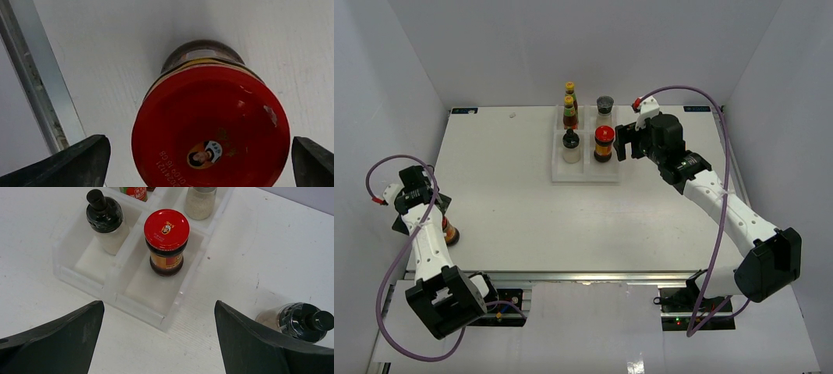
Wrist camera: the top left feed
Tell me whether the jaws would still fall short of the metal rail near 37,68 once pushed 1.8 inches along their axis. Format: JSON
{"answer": true}
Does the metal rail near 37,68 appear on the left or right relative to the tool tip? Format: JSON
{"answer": "left"}
